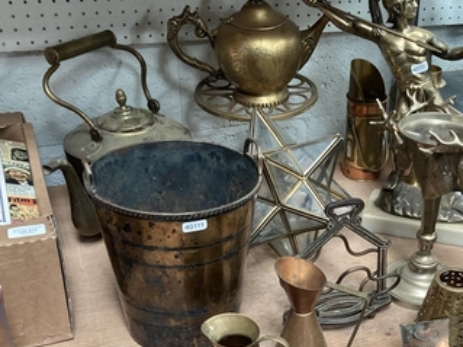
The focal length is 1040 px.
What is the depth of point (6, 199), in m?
1.290
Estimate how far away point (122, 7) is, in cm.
156.7
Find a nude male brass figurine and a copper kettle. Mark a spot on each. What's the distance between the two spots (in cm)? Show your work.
Nude male brass figurine: at (411, 87), depth ~ 153.0 cm
Copper kettle: at (102, 127), depth ~ 143.7 cm
Difference across the image ~ 43.6 cm
Depth difference = 153.0 - 143.7 = 9.3 cm
Straight-line distance = sqrt(difference across the image**2 + depth difference**2) = sqrt(43.6**2 + 9.3**2) = 44.6 cm
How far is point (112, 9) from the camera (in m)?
1.562
